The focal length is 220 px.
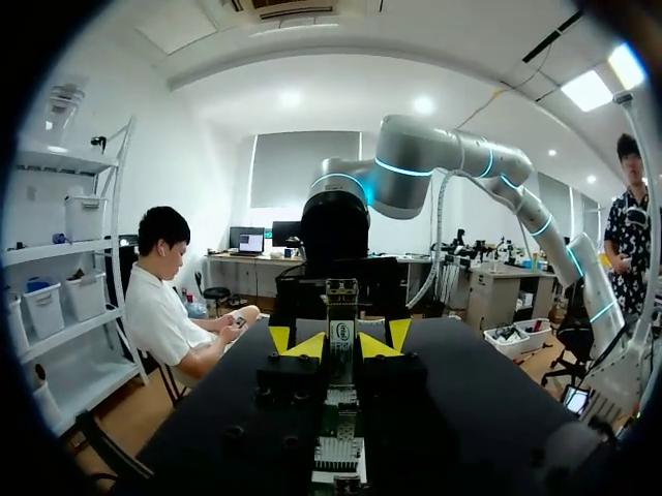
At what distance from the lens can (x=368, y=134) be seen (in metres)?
2.904

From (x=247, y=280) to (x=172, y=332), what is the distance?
2.523 m

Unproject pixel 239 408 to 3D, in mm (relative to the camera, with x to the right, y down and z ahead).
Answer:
(-168, 258, 262)

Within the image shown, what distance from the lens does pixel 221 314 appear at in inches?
89.42

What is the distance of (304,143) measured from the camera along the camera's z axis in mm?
2937

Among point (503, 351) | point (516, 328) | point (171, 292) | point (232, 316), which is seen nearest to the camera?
point (171, 292)

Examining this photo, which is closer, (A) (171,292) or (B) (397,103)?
(A) (171,292)

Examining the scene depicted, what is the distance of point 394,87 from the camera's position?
1.809m

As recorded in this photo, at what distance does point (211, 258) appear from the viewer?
2.371 m

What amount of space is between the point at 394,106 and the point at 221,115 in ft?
7.417

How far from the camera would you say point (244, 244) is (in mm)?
2732

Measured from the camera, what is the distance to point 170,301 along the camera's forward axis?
62.1 centimetres

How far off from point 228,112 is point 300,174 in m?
1.419

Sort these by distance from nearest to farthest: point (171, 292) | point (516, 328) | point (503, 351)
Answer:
1. point (171, 292)
2. point (503, 351)
3. point (516, 328)

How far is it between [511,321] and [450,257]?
3.495 ft

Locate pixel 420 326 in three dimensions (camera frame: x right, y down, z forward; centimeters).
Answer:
(25.1, 23.2, 63.0)

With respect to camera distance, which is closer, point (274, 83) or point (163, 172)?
point (163, 172)

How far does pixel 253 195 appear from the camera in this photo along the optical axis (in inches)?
118.90

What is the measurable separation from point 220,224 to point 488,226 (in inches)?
156.38

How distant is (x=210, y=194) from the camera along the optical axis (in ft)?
7.965

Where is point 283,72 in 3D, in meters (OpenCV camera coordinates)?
(-0.576, -1.819, 1.582)

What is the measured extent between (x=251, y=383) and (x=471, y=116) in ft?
10.548

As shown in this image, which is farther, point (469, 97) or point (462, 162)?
point (469, 97)
